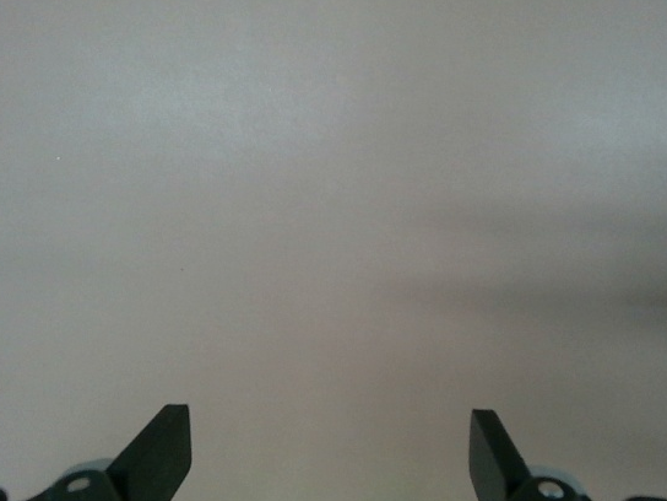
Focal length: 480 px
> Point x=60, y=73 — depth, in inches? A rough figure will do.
About 24 in from the camera.
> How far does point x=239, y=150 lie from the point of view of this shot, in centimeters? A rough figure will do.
I'd say 60 cm.
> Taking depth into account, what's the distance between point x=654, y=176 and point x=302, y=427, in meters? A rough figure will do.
Roughly 0.57 m.
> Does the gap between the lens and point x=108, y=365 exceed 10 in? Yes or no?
yes
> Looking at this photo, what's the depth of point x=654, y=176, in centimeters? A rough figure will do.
The camera is 57 cm from point x=654, y=176.
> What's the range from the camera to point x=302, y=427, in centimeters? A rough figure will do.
Depth: 66 cm.
